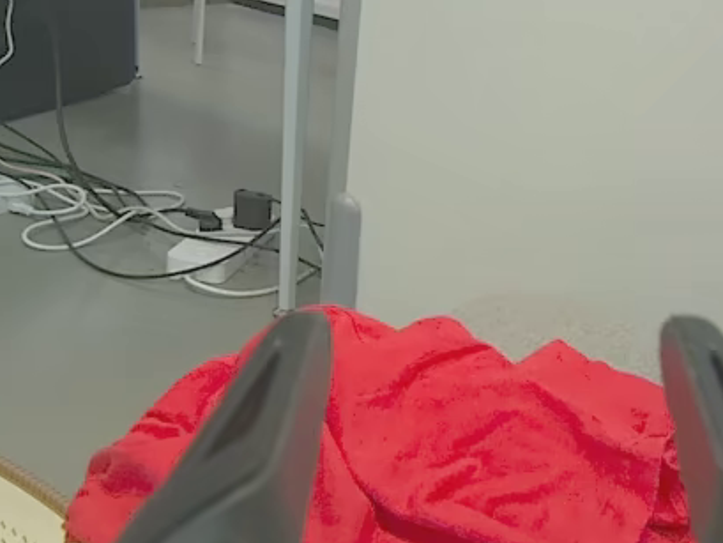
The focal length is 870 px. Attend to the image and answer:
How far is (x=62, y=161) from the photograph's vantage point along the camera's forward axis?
5.762 ft

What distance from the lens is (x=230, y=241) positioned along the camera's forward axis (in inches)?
57.38

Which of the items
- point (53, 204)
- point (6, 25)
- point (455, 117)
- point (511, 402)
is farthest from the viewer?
point (6, 25)

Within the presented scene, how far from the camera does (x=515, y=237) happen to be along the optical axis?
92.1cm

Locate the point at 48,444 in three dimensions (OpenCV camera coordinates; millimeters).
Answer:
(-338, 192, 1014)

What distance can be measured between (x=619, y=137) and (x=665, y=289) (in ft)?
0.52

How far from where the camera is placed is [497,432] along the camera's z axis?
0.35 meters

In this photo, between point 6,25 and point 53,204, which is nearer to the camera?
point 53,204

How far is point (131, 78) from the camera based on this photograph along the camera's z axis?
2.28m

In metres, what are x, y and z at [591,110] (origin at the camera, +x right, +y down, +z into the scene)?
(0.224, -0.158, 0.824)

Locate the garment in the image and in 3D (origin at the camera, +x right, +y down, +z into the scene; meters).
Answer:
[469, 478], at (0.043, 0.083, 0.339)

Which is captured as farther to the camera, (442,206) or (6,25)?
(6,25)

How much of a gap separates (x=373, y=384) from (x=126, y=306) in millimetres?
987

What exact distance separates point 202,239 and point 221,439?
4.593ft

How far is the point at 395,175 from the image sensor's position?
39.21 inches

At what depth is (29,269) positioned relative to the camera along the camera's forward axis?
139.2 centimetres

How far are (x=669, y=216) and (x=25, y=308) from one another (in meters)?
0.91

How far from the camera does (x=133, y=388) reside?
1.11 m
